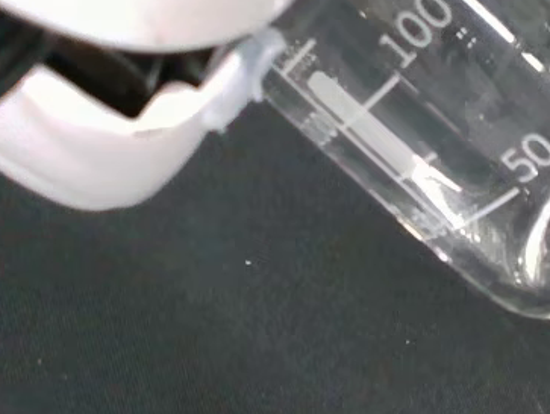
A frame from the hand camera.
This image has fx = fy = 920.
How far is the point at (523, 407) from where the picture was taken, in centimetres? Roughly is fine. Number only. 23
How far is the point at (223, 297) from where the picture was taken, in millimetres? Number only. 229
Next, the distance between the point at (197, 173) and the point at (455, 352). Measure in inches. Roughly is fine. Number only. 3
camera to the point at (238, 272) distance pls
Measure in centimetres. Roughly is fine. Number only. 23
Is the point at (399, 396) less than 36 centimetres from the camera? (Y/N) Y
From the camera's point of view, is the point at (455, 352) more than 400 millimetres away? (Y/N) N
